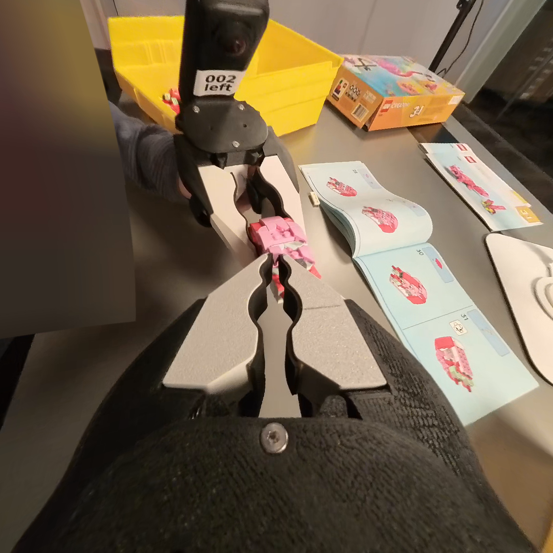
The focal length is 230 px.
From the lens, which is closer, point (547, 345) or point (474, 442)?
point (474, 442)

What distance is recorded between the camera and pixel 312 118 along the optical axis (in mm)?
442

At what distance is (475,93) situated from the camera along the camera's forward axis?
8.892 feet

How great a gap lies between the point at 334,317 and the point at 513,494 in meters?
0.261

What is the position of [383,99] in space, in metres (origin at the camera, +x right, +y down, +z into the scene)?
(0.197, -0.326, 0.428)

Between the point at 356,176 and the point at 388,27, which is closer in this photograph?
the point at 356,176

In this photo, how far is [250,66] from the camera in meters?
0.484

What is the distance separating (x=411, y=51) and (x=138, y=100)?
3615 millimetres

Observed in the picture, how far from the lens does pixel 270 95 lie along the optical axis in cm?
33.6

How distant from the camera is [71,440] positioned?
167 mm

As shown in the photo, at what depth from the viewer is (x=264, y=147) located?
0.678 ft

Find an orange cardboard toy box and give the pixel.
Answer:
(395, 95)

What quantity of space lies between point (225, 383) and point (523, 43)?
4265 millimetres

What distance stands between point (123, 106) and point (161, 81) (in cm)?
7.6

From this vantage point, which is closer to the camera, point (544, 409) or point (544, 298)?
point (544, 409)

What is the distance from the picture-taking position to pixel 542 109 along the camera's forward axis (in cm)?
281.3

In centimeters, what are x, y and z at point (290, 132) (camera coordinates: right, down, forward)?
(2.6, -26.8, 43.2)

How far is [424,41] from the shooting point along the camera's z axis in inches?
100.09
